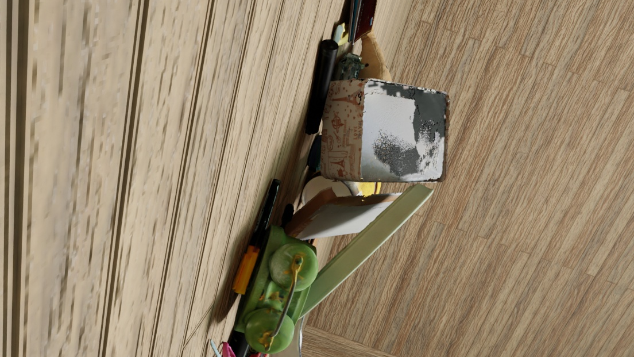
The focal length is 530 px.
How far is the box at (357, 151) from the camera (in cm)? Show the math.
Edge pixels: (286, 233), (447, 95)
True size across the view ~ 29.1 cm
Apparent size = sqrt((447 - 286)**2 + (233 - 95)**2) = 212 px
Depth = focal length * true size / apparent size = 530 * 29.1 / 212 = 72.8 cm
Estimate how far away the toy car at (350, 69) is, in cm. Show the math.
Edge pixels: (336, 67), (364, 67)
True size across the view ~ 4.1 cm
Apparent size = 364 - 336 = 28 px
Depth = focal length * true size / apparent size = 530 * 4.1 / 28 = 77.6 cm
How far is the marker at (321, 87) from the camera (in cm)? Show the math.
Edge pixels: (329, 39), (312, 134)
True size across the view ~ 11.2 cm
Apparent size = sqrt((329 - 312)**2 + (134 - 39)**2) = 97 px
Depth = focal length * true size / apparent size = 530 * 11.2 / 97 = 61.2 cm
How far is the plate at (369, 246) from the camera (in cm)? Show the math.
Edge pixels: (300, 314), (432, 189)
True size across the view ~ 22.5 cm
Apparent size = sqrt((432 - 300)**2 + (314 - 189)**2) = 182 px
Depth = focal length * true size / apparent size = 530 * 22.5 / 182 = 65.5 cm
